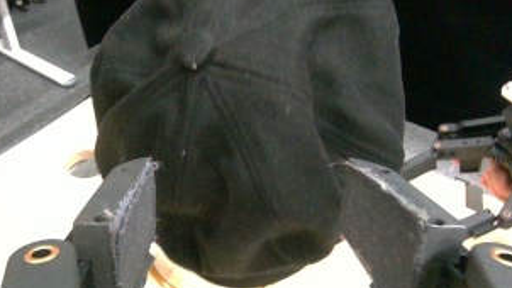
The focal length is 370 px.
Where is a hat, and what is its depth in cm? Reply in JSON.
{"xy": [244, 75], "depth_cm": 17.4}
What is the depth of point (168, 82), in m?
0.188
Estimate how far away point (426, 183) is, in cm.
48.2
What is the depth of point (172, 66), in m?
0.187
